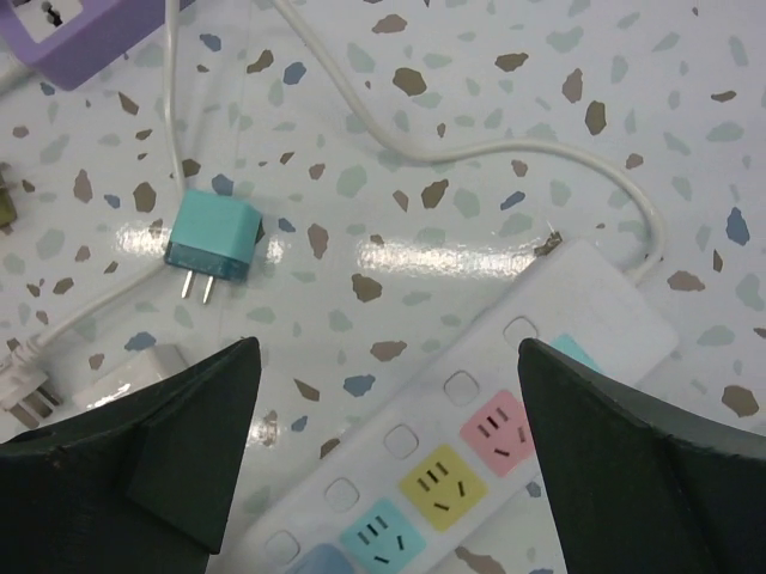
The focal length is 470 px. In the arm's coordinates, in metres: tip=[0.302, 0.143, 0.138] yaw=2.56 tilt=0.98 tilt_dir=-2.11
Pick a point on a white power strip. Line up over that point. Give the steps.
White power strip: pixel (408, 484)
Where the gripper would land: (404, 347)
Gap right in the picture ≈ 0.003 m
Gap up in the picture ≈ -0.071 m
Picture right, in the arm's axes = (cos(yaw), sin(yaw)) = (cos(2.56), sin(2.56)) = (-0.836, 0.549)
Picture up, in the arm's axes = (-sin(yaw), cos(yaw)) = (-0.549, -0.836)
Move = gap right · picture right + gap up · picture up = 0.003 · (-0.836, 0.549) + (-0.071) · (-0.549, -0.836) = (0.036, 0.061) m
Target = tip + move = (0.302, 0.143) + (0.036, 0.061) = (0.338, 0.204) m
Distance to move = √(0.036² + 0.061²) = 0.071 m
Lined up before moving (within 0.02 m)? 0.071 ≥ 0.02, so no
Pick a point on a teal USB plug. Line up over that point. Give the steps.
Teal USB plug: pixel (213, 233)
Where the gripper would land: (404, 347)
Gap right in the picture ≈ -0.103 m
Gap up in the picture ≈ 0.062 m
Picture right, in the arm's axes = (cos(yaw), sin(yaw)) = (cos(2.56), sin(2.56)) = (-0.836, 0.549)
Picture up, in the arm's axes = (-sin(yaw), cos(yaw)) = (-0.549, -0.836)
Move = gap right · picture right + gap up · picture up = -0.103 · (-0.836, 0.549) + 0.062 · (-0.549, -0.836) = (0.052, -0.108) m
Target = tip + move = (0.302, 0.143) + (0.052, -0.108) = (0.354, 0.035) m
Distance to move = √(0.052² + (-0.108)²) = 0.120 m
Lined up before moving (within 0.02 m)? 0.120 ≥ 0.02, so no
